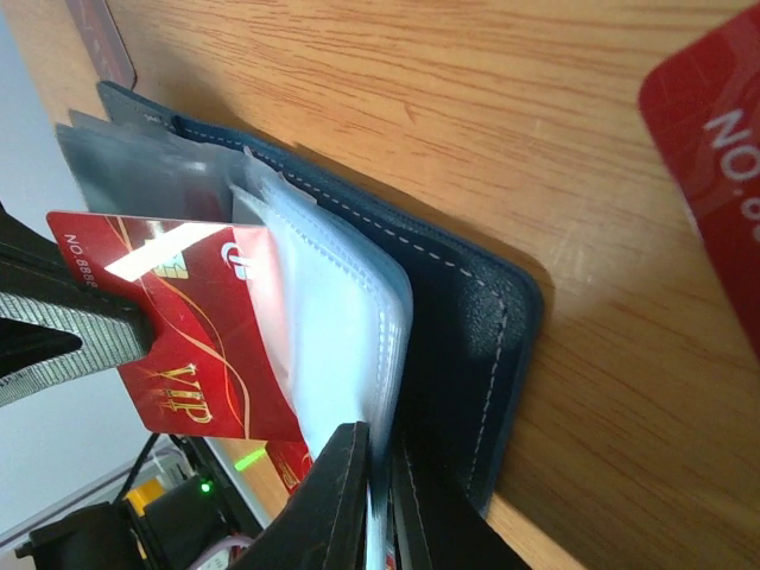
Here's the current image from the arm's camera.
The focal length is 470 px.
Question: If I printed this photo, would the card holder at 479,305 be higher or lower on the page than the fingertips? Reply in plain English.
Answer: The card holder at 479,305 is higher in the photo.

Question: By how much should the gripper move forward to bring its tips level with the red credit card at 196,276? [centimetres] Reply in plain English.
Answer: The forward offset of the red credit card at 196,276 from the gripper's fingertips along the gripper's pointing direction is 3.1 cm.

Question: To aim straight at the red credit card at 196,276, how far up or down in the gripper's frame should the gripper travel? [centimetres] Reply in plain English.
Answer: Aligning the fingers with the red credit card at 196,276, as seen in the wrist camera, takes a vertical move of 2.4 cm up.

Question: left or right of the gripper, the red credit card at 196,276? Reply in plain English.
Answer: To line up with the red credit card at 196,276, the gripper must shift left.

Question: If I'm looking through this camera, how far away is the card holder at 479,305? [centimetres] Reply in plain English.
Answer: The distance between the lens and the card holder is 6.7 cm.

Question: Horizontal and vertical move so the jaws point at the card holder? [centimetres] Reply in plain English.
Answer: The end effector points straight at the card holder after shifting 1.4 cm to the right and 4.0 cm up.

